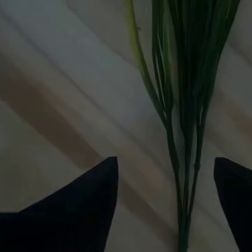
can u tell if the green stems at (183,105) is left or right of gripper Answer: right
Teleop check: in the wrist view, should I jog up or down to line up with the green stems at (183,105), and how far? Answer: up: 1.5cm
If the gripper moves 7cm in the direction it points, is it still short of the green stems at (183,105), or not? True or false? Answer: false
